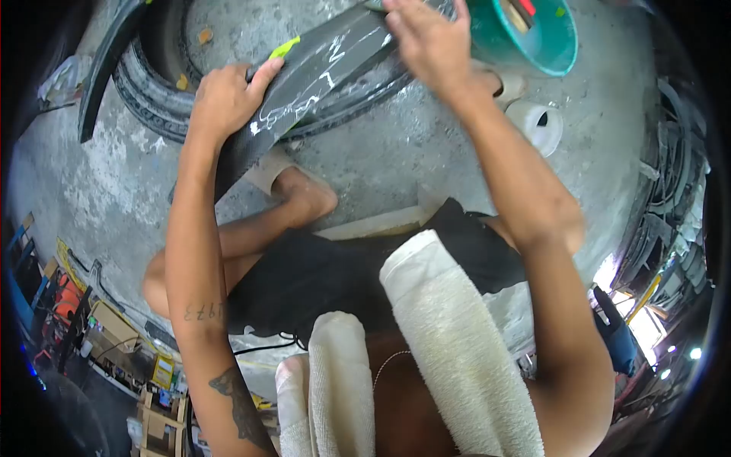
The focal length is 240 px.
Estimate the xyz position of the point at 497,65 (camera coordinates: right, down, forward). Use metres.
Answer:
(0.309, -0.370, 0.381)

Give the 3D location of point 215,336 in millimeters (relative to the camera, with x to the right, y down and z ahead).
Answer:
(-169, 125, 203)

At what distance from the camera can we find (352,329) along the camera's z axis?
0.231 metres

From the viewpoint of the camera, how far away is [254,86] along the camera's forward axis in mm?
214

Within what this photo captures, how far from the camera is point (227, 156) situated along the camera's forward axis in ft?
0.845

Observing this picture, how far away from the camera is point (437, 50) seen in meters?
0.197

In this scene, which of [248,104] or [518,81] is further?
[518,81]

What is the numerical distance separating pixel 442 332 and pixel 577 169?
3.738ft

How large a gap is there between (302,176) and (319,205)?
7.8cm

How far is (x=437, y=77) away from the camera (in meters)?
0.228

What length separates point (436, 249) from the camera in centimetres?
26.0

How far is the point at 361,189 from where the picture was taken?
0.647 meters

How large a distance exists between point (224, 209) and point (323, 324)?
1.737 feet

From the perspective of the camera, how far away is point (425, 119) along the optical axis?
56.7 cm

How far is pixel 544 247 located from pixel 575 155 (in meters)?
0.949

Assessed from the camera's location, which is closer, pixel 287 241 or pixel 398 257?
pixel 398 257

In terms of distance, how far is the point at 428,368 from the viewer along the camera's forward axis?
0.156 m

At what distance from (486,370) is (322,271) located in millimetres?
290

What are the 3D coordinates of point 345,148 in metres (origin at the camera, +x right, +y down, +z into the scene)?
(-0.048, -0.197, 0.579)

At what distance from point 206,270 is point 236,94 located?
197mm
